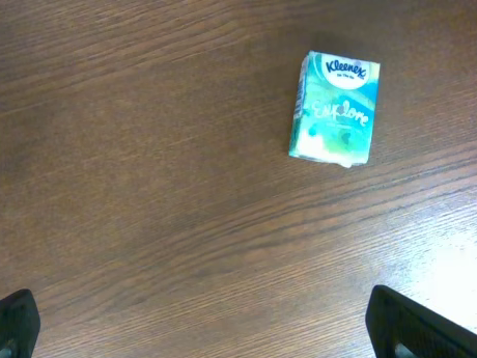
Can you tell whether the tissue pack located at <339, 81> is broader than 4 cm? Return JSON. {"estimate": true}
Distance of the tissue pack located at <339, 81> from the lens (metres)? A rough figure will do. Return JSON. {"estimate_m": 0.24}
